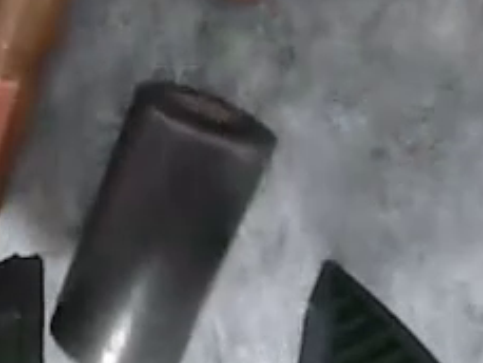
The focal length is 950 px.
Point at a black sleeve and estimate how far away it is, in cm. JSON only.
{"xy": [163, 226], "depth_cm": 11.0}
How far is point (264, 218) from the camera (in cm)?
12.7
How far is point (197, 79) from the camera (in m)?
0.12
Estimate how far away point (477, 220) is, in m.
0.12
